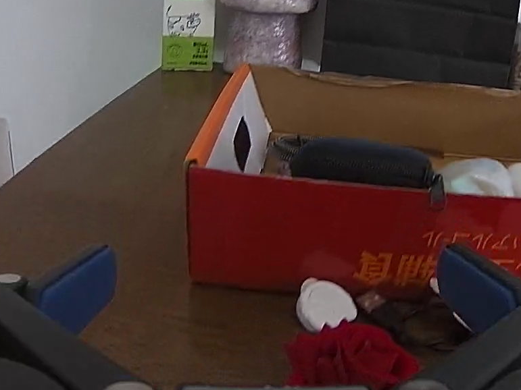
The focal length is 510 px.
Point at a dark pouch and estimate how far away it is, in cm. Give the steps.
Pixel: (359, 159)
Edge pixels: (295, 154), (433, 169)
Size in pixels = √((433 - 295)² + (169 - 154)²) = 139 px
Real size ≈ 6.6 cm
Depth = focal length × real size / size in pixels = 510 × 6.6 / 139 = 24.2 cm
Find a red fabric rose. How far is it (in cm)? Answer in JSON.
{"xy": [351, 357], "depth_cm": 17.6}
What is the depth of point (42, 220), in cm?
30.3
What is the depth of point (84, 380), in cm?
6.1
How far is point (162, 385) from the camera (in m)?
0.191
